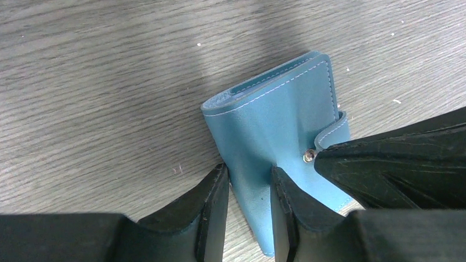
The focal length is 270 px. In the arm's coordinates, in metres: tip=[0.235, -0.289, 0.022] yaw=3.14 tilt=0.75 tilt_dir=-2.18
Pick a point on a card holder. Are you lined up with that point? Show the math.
Card holder: pixel (275, 120)
Going straight down, the gripper lands at: (246, 172)
Error right in the picture ≈ 0.012 m
Error up in the picture ≈ 0.030 m
Picture right, in the arm's axes = (cos(yaw), sin(yaw)) = (cos(3.14), sin(3.14)) = (-1.000, 0.002)
Picture up, in the arm's axes = (-sin(yaw), cos(yaw)) = (-0.002, -1.000)
Move = error right · picture right + error up · picture up = 0.012 · (-1.000, 0.002) + 0.030 · (-0.002, -1.000) = (-0.012, -0.030) m
Target = tip + move = (0.235, -0.289) + (-0.012, -0.030) = (0.223, -0.319) m
Length of the move = √((-0.012)² + (-0.030)²) = 0.032 m
Lined up (within 0.02 m)? 0.032 ≥ 0.02, so no
